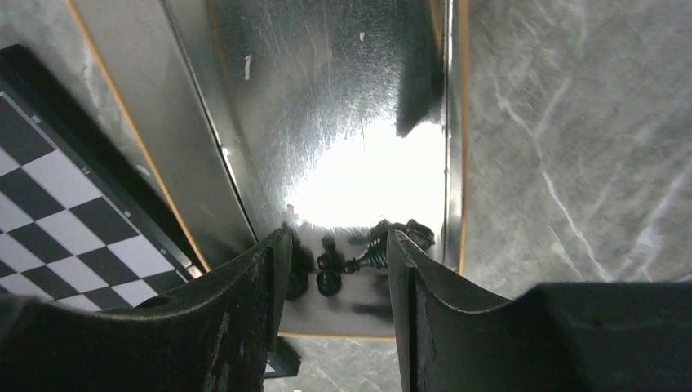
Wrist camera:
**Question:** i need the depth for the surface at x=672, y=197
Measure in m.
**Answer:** 0.172

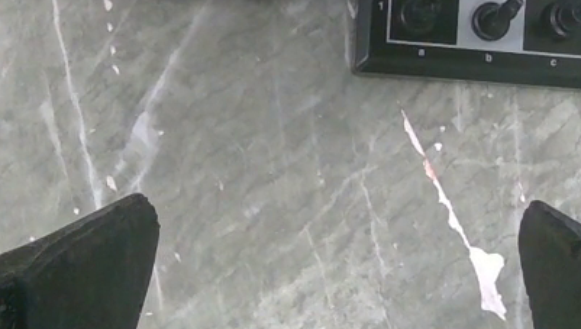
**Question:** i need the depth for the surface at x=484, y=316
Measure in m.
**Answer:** 0.303

